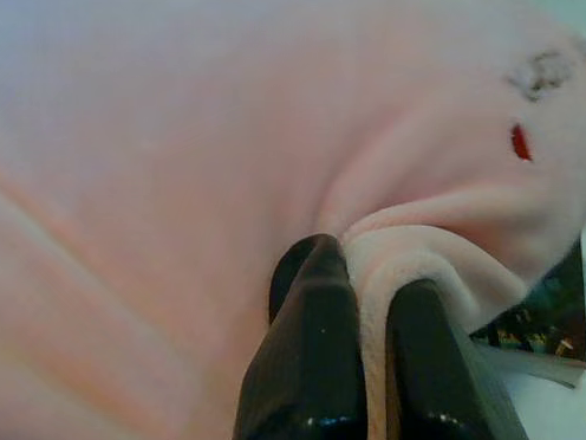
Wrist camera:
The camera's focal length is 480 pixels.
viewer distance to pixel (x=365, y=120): 4.9 inches
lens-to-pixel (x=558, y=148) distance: 5.1 inches
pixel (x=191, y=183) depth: 4.4 inches
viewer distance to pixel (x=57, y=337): 3.4 inches
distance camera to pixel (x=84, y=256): 3.8 inches
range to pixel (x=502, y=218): 4.6 inches
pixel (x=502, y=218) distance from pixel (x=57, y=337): 4.0 inches
